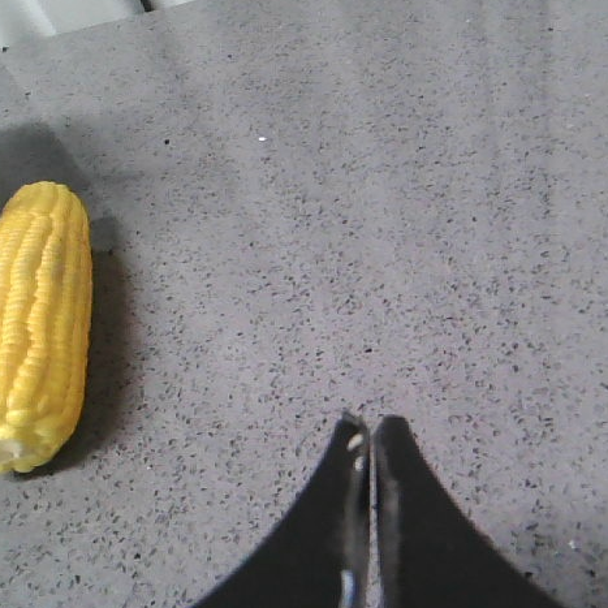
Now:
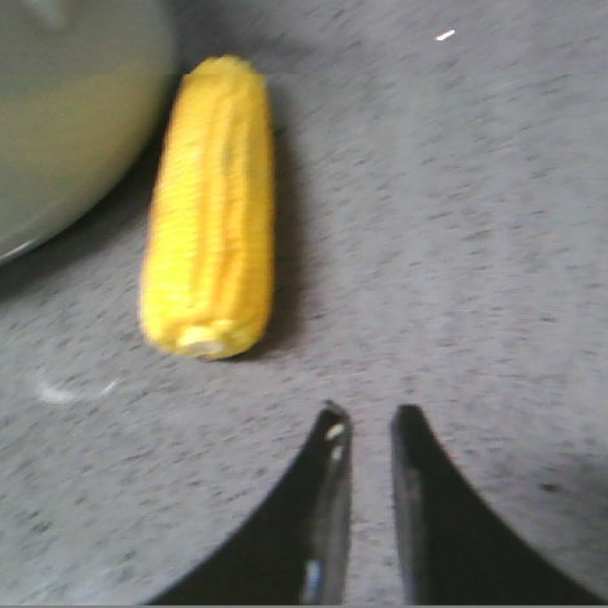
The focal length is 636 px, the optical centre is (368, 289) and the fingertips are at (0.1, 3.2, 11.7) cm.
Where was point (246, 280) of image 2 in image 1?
[44, 369]
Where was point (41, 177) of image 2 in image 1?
out of view
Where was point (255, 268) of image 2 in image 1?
[56, 358]
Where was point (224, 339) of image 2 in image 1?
[21, 435]
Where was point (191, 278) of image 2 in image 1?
out of view
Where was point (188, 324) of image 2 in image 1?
out of view
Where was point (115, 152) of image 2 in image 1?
out of view
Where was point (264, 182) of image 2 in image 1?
[74, 285]
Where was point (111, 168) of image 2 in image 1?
out of view
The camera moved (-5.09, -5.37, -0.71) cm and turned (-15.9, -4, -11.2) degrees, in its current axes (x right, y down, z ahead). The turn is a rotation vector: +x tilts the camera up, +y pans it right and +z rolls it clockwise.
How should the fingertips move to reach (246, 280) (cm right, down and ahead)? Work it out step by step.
Same point in image 1: (44, 369)
Lens distortion: small
With the camera's turn undone = (44, 369) rotated by (15.9, 4, 11.2) degrees = (101, 133)
Shift in y = 133 - 280 = -147 px
Pixels from centre = 133 - 289 = -156 px
Depth = (focal length * move down - pixels from centre * move ahead) / shift = (636 * (-5.37) - (-156) * (-0.71)) / (-147) = (-3415.32 - 110.76) / (-147) = -3526.08 / (-147) = 24.0 cm
Right of the camera = (x - centre x) * depth / focal length = (246 - 368) * 24.0 / 636 = -4.6 cm
Down from the camera = (y - centre y) * depth / focal length = (280 - 289) * 24.0 / 636 = -0.3 cm
From the fingertips = (right, down, depth) - fingertips = (-4.6, -0.3, 24.0) - (0.1, 3.2, 11.7) = (-4.7, -3.5, 12.3) cm
Between the fingers? no
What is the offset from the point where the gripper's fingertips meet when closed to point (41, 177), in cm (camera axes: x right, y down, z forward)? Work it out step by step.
Same point in image 1: out of view, so can't triangulate
Estimated depth ~ 26.6 cm
Right of the camera ~ -13.5 cm
Down from the camera ~ -4.6 cm
From the fingertips = (right, down, depth) - fingertips = (-13.5, -4.6, 26.6) - (0.1, 3.2, 11.7) = (-13.6, -7.8, 14.9) cm
Between the fingers? no
